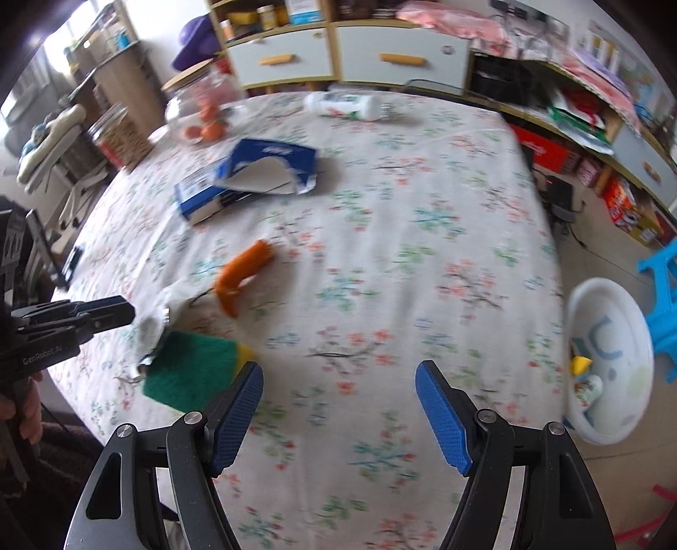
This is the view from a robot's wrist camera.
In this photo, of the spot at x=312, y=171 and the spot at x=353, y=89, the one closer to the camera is the spot at x=312, y=171.
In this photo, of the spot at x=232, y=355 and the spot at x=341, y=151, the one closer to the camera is the spot at x=232, y=355.
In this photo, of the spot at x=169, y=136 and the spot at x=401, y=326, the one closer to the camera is the spot at x=401, y=326.
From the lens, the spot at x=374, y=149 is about 27cm away.
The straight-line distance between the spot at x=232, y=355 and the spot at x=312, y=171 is 19cm.
